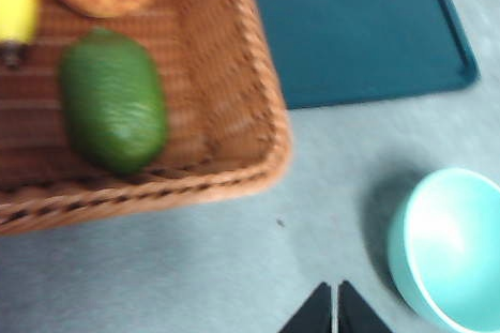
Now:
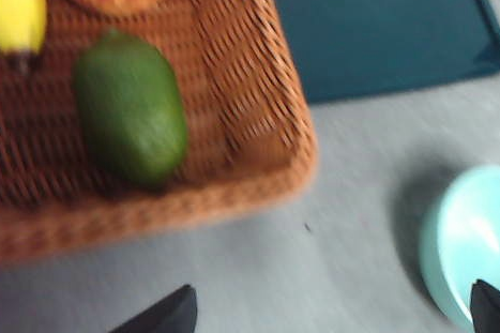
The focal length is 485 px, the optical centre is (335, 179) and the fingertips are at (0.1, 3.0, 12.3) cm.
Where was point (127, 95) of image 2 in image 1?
[109, 87]
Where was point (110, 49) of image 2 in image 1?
[96, 44]
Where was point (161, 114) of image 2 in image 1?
[141, 106]
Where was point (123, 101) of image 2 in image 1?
[105, 92]
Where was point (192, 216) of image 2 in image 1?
[166, 205]
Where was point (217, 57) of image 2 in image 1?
[201, 60]
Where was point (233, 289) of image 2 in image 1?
[205, 278]
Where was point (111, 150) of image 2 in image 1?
[92, 138]
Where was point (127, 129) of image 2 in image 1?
[108, 118]
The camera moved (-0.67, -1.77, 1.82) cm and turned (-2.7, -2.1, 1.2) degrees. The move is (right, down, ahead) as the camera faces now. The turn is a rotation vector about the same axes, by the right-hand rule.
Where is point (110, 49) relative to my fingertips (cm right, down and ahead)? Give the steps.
In image 1: (96, 44)
Lens distortion: small
Corrected for the turn = (96, 44) rotated by (2.7, 2.1, -1.2) degrees = (112, 26)
Parallax in y = 26 − 49 = -23 px
Pixels from centre = 26 − 179 = -153 px
Depth = (focal length × move down − pixels from centre × move ahead) ÷ parallax = (485 × (-1.77) − (-153) × 1.82) ÷ (-23) = (-858.45 − (-278.46)) ÷ (-23) = -579.99 ÷ (-23) = 25.2 cm
Right of the camera = (x − centre x) × depth ÷ focal length = (110 − 335) × 25.2 ÷ 485 = -11.7 cm
Down from the camera = (y − centre y) × depth ÷ focal length = (49 − 179) × 25.2 ÷ 485 = -6.8 cm
From the fingertips = (right, down, depth) − fingertips = (-11.7, -6.8, 25.2) − (0.1, 3.0, 12.3) = (-11.8, -9.8, 12.9) cm
Would closing now pinch that exact spot? no
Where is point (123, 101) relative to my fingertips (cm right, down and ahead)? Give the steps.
In image 1: (105, 92)
Lens distortion: small
Corrected for the turn = (105, 92) rotated by (2.7, 2.1, -1.2) degrees = (122, 74)
Parallax in y = 74 − 101 = -27 px
Pixels from centre = 74 − 179 = -105 px
Depth = (focal length × move down − pixels from centre × move ahead) ÷ parallax = (485 × (-1.77) − (-105) × 1.82) ÷ (-27) = (-858.45 − (-191.1)) ÷ (-27) = -667.35 ÷ (-27) = 24.7 cm
Right of the camera = (x − centre x) × depth ÷ focal length = (123 − 335) × 24.7 ÷ 485 = -10.8 cm
Down from the camera = (y − centre y) × depth ÷ focal length = (101 − 179) × 24.7 ÷ 485 = -4.0 cm
From the fingertips = (right, down, depth) − fingertips = (-10.8, -4.0, 24.7) − (0.1, 3.0, 12.3) = (-10.9, -7.0, 12.4) cm
Would closing now pinch that exact spot? no
